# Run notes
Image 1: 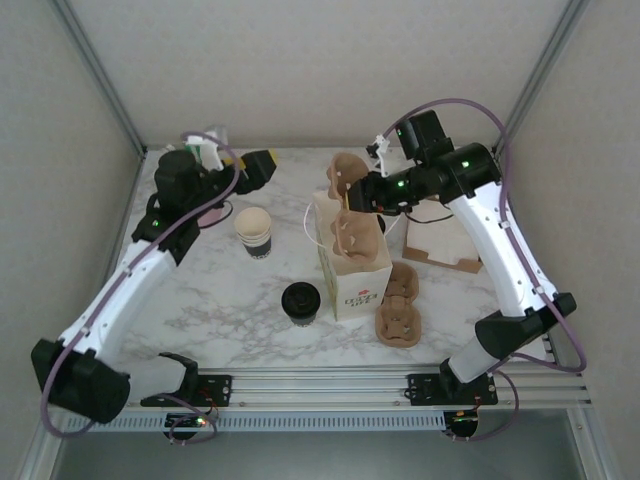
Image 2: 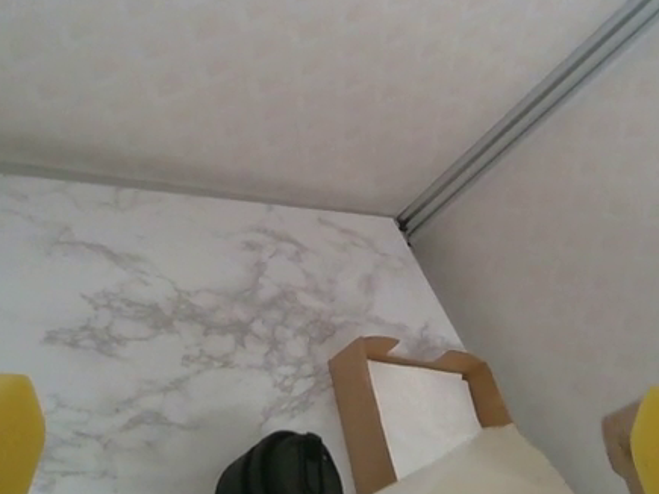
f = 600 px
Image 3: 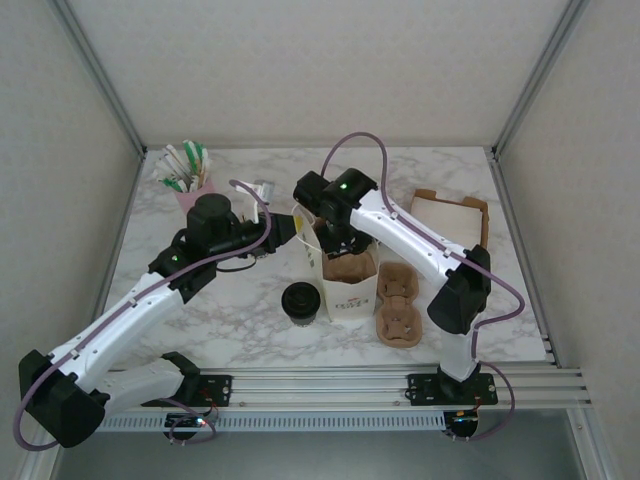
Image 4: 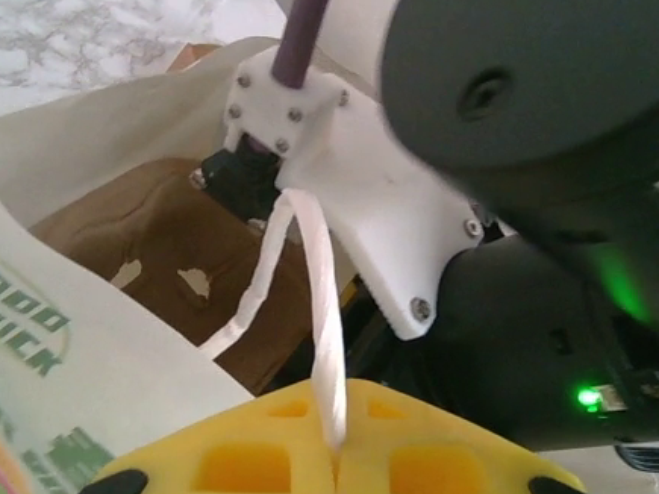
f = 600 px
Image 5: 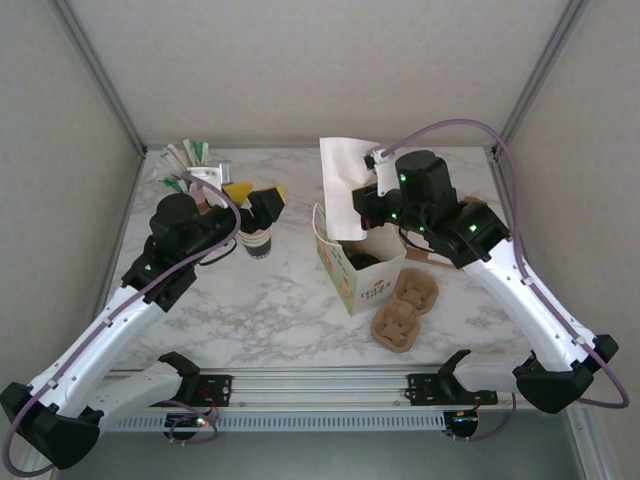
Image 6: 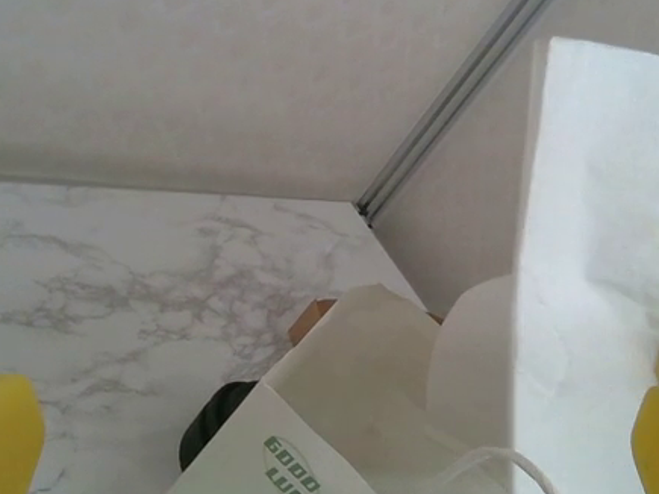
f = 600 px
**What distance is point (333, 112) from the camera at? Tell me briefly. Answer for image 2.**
About 682 millimetres from the camera.

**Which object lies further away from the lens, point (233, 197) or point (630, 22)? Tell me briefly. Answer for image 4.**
Point (233, 197), by depth.

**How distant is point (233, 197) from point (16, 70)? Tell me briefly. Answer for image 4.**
Around 378 millimetres.

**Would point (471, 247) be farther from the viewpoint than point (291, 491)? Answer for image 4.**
yep

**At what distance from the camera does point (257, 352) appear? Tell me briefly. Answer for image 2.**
Roughly 587 millimetres from the viewpoint.

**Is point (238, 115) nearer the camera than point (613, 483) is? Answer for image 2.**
yep

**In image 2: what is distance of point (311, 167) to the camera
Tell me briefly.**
Around 760 millimetres.

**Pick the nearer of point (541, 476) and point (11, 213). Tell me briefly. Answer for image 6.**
Point (541, 476), by the look of it.

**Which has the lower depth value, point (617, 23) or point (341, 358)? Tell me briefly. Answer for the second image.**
Looks like point (341, 358).

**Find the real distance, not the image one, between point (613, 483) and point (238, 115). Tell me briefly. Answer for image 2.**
648 millimetres or so.

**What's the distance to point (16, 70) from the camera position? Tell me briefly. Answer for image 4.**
It's roughly 447 millimetres from the lens.

